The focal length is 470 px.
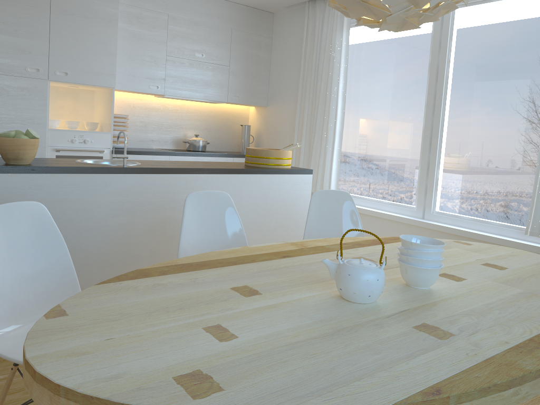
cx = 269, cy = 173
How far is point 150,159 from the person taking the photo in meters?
4.78

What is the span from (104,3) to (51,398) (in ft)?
13.7

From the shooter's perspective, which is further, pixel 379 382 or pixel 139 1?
pixel 139 1

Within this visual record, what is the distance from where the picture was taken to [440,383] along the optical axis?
3.10ft

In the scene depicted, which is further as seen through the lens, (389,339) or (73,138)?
(73,138)

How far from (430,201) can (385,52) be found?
152 centimetres

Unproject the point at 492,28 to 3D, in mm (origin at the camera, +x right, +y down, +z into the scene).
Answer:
(1776, -1154, 3720)

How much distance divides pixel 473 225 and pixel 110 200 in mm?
2818

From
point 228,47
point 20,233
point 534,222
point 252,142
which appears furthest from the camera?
point 252,142

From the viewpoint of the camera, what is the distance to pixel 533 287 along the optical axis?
5.44ft

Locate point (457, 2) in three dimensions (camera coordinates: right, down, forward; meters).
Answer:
(0.63, -0.57, 1.57)

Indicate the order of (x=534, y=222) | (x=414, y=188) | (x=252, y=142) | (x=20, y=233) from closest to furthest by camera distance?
1. (x=20, y=233)
2. (x=534, y=222)
3. (x=414, y=188)
4. (x=252, y=142)

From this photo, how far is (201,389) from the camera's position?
2.82 feet

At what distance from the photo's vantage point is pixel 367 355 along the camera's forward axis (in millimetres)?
1043

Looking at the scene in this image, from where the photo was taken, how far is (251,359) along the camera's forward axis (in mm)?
986

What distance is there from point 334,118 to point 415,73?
964 mm

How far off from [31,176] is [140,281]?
4.57 ft

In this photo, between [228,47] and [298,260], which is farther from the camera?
[228,47]

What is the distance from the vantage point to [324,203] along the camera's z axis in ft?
9.08

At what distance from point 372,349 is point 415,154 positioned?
11.3ft

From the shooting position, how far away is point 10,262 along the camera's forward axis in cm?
162

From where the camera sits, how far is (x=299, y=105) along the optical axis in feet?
17.4

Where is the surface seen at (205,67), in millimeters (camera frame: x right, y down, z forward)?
(-726, -1199, 5286)
